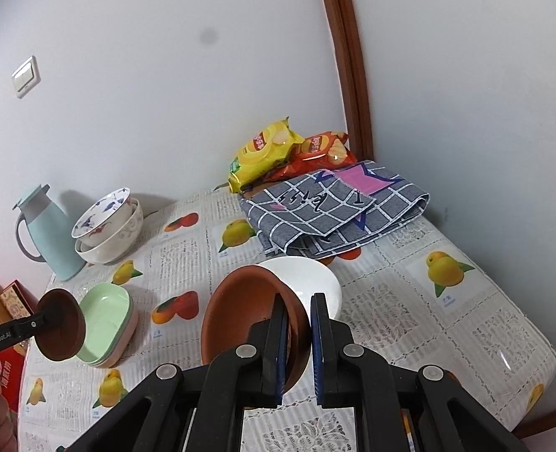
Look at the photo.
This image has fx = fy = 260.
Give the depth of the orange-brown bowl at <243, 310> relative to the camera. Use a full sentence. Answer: Seen from the camera, the orange-brown bowl at <243, 310> lies at a depth of 129 mm.
